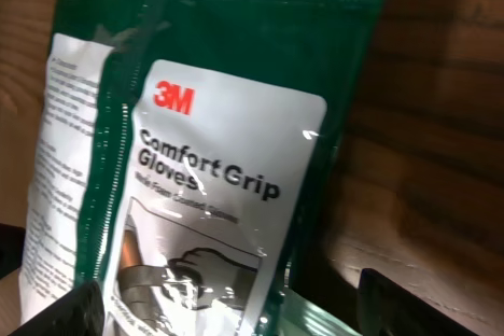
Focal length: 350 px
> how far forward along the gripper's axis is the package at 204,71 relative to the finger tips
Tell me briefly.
0.031 m forward.
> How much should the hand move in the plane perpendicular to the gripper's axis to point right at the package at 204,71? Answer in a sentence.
The offset is 0.005 m left and 0.057 m up.
